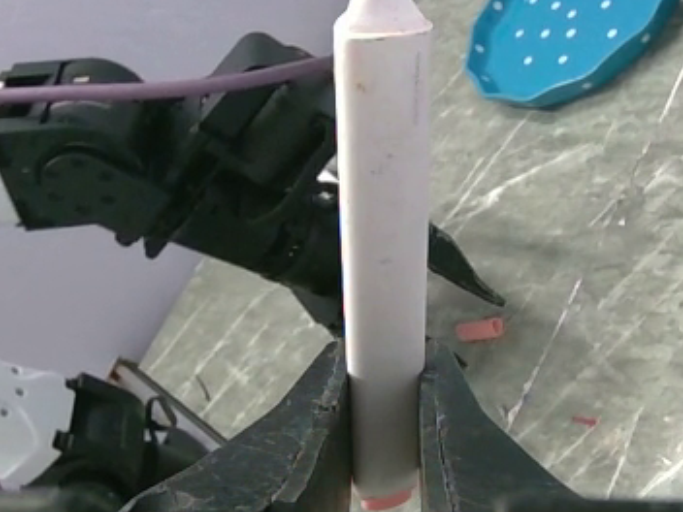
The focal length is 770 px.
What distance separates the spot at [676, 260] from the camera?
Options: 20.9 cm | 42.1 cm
42.1 cm
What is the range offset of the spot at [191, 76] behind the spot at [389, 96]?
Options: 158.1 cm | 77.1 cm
77.1 cm
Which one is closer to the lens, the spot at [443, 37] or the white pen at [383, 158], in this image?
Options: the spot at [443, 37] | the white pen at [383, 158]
the white pen at [383, 158]
